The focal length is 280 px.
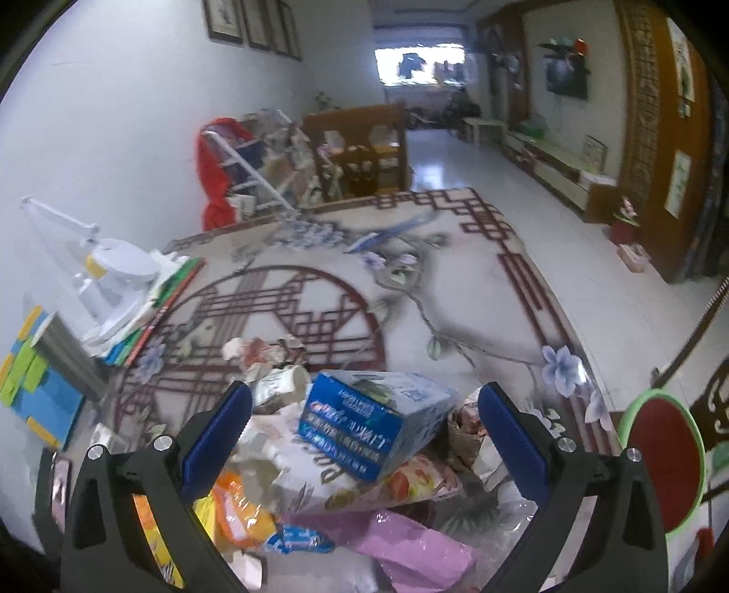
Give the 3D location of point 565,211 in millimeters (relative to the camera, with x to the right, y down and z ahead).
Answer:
(1768, -838, 1897)

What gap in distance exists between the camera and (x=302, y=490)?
0.096 m

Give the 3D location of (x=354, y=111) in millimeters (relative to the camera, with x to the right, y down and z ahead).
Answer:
(-40, -759, 894)

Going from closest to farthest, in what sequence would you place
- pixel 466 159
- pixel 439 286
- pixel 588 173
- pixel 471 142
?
pixel 439 286 → pixel 588 173 → pixel 466 159 → pixel 471 142

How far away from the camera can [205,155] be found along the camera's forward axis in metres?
0.834

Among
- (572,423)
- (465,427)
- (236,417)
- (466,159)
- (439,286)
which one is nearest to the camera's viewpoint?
(236,417)

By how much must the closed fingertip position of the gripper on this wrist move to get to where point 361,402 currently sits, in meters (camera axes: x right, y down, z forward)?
(-0.003, 0.004, -0.014)

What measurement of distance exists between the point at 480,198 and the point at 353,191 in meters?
0.698

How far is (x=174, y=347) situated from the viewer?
0.367m

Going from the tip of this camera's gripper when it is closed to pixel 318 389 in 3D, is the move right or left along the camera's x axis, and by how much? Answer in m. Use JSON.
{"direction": "left", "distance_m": 0.022}

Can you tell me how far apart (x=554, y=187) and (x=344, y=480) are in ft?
9.813

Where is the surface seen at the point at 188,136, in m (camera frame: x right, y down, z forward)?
(-0.667, -0.645, 0.758)

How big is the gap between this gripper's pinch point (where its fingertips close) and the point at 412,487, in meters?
0.075

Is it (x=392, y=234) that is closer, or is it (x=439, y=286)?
(x=439, y=286)

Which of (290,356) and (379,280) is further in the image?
(379,280)

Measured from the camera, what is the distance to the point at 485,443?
15.5 cm

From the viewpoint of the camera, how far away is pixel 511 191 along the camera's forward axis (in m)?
2.260

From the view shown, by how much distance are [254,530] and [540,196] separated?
9.565 ft

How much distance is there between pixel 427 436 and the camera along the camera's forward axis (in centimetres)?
15.4

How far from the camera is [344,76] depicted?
2532mm

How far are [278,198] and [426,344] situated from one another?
0.940 m

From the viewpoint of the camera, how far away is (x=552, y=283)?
1.345 metres

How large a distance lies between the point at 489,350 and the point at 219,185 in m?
1.068

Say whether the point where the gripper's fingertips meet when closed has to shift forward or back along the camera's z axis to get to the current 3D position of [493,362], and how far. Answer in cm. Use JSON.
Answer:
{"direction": "forward", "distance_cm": 14.1}

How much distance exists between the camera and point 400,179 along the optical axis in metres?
1.034

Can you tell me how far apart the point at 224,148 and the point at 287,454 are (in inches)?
44.13

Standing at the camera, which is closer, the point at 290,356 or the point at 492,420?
the point at 492,420
